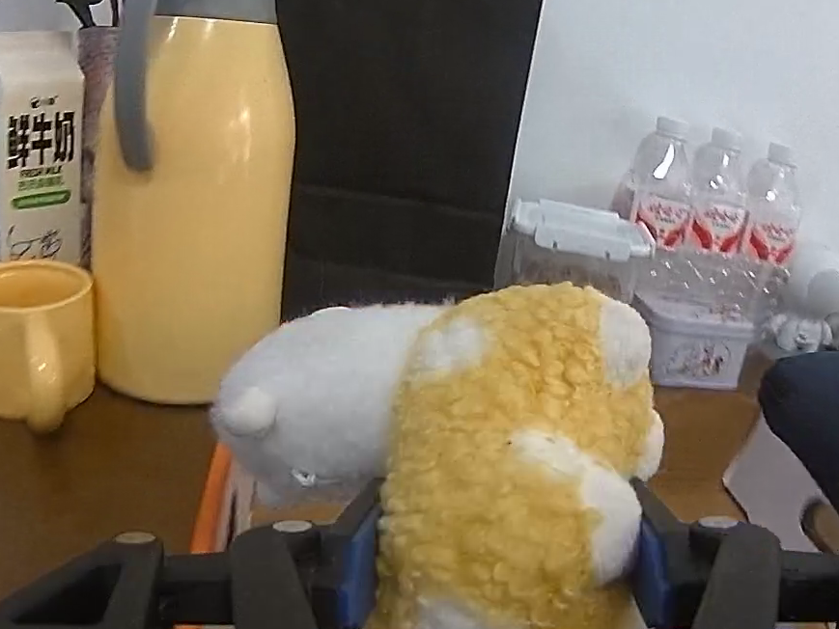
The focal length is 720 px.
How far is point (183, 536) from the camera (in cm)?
33.0
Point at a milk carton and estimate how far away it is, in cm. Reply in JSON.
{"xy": [32, 91], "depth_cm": 43.0}
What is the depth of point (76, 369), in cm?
40.3
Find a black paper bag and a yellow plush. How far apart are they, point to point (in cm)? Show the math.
Black paper bag: at (407, 47), depth ≈ 53.6 cm
Yellow plush: at (525, 422), depth ≈ 12.8 cm
Difference across the image ≈ 24.3 cm
Depth difference = 53.6 - 12.8 = 40.8 cm
Distance = √(difference across the image² + depth difference²) = √(24.3² + 40.8²) = 47.5 cm
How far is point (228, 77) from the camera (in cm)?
40.1
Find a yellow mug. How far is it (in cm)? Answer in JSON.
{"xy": [27, 313], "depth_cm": 35.8}
